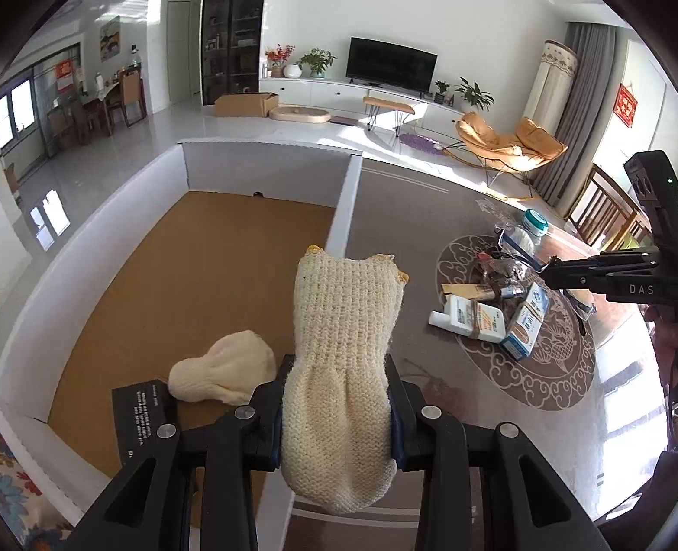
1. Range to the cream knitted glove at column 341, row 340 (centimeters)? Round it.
10 centimeters.
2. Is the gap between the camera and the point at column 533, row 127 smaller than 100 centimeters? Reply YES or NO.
NO.
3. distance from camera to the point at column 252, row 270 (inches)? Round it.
12 inches.
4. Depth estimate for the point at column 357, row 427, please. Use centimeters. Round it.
8 centimeters.
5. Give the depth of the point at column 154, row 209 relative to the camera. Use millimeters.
331 millimeters.
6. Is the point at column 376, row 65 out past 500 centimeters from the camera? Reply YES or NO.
NO.
